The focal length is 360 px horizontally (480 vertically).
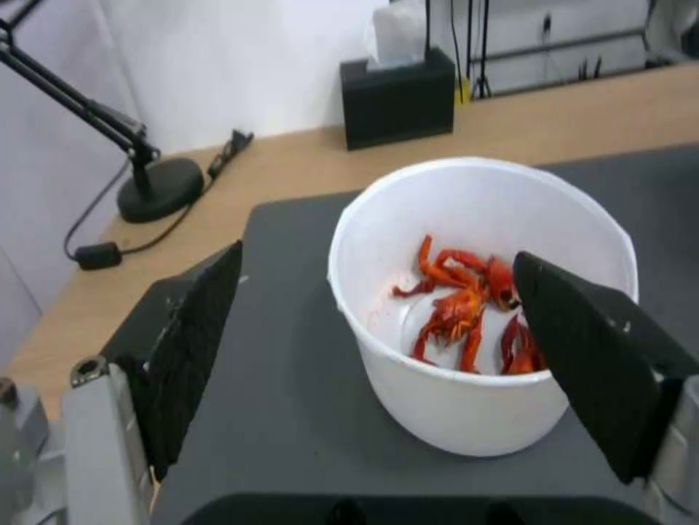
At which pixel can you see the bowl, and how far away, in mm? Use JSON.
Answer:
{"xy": [472, 415], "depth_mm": 235}

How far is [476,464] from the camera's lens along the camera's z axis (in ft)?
0.884

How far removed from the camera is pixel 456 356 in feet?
1.055

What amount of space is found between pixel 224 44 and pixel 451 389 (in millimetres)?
663

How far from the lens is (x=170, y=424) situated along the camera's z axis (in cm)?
8.4

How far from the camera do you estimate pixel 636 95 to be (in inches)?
25.80

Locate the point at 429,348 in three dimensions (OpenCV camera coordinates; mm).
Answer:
(75, 57, 332)

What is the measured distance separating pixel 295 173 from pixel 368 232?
310 mm

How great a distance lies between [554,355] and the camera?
0.341 feet

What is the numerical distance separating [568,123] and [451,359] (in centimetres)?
48.2

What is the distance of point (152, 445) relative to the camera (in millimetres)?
78

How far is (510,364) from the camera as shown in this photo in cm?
30.5

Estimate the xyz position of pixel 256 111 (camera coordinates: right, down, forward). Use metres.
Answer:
(-0.190, -0.239, 0.736)

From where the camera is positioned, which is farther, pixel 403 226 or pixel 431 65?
pixel 431 65

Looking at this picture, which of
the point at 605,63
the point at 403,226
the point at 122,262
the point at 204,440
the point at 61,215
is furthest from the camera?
the point at 605,63

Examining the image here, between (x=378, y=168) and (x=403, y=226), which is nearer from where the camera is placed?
(x=403, y=226)

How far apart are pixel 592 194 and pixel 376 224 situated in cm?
31.7

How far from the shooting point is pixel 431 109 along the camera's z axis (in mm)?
630
